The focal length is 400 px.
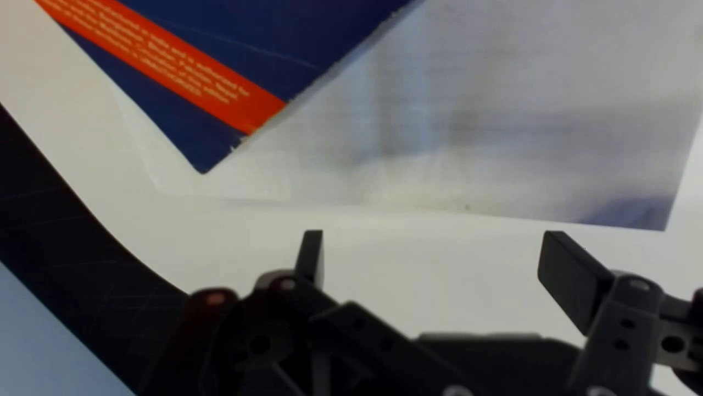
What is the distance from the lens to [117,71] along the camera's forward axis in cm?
18.0

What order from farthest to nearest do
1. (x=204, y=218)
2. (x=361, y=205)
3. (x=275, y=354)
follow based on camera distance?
(x=204, y=218) → (x=361, y=205) → (x=275, y=354)

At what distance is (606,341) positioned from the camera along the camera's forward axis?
0.086 meters

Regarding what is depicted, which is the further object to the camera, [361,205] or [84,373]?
[84,373]

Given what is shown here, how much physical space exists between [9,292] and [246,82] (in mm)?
2362

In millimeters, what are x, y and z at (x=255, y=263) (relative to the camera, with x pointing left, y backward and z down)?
(71, -287, 46)

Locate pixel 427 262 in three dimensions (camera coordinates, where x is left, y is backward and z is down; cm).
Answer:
(-4.2, -23.5, 3.6)

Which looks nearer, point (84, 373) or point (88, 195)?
point (88, 195)

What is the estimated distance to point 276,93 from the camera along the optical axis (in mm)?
165

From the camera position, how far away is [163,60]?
0.555 feet

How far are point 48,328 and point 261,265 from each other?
7.639 feet

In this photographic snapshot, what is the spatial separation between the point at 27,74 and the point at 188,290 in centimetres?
18.2

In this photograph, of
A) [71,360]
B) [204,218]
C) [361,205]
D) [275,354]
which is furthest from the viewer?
[71,360]

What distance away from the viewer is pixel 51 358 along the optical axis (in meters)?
1.994

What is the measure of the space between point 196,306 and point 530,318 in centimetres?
20.0

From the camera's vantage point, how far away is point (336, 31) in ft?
0.471

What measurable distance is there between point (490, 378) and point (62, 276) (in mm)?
2605

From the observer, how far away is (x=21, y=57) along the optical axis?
0.239 metres

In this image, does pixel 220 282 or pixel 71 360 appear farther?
pixel 71 360

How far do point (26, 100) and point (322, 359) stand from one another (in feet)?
0.913

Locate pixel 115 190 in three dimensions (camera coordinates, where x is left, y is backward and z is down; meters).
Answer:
(0.169, -0.284, -0.007)

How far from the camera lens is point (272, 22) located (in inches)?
5.79

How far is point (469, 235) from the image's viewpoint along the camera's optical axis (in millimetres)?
212
